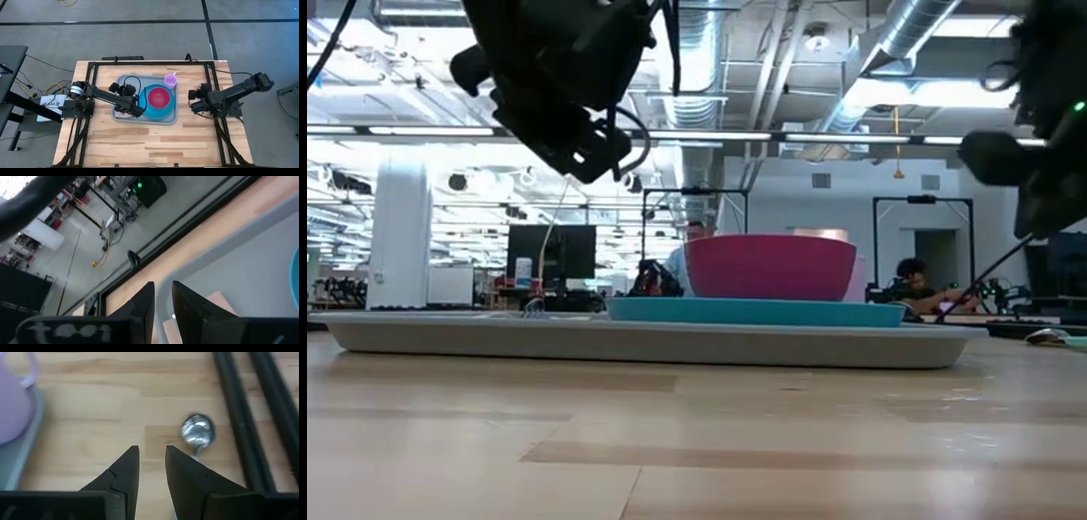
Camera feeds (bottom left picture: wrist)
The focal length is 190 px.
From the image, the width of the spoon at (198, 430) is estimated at 41 millimetres.
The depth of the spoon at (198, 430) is 225 millimetres.
